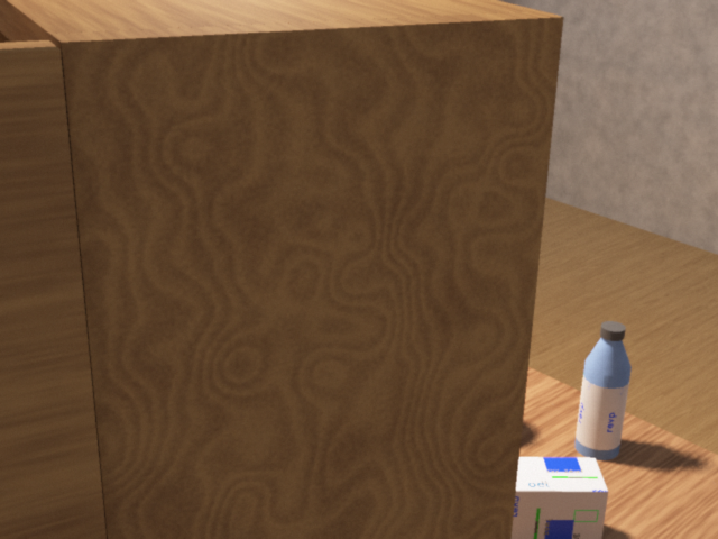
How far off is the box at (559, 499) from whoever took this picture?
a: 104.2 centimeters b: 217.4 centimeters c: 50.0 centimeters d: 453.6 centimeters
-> a: 104.2 centimeters
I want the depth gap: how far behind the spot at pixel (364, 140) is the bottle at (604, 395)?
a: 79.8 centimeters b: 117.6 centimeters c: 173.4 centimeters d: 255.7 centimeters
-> a: 79.8 centimeters
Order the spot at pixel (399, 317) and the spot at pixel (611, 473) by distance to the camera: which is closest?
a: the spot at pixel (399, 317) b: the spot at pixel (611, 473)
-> a: the spot at pixel (399, 317)
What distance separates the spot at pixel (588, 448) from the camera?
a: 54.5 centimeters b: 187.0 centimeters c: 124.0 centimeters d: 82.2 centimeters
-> c: 124.0 centimeters
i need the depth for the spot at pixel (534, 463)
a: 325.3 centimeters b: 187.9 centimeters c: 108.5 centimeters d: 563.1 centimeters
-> c: 108.5 centimeters
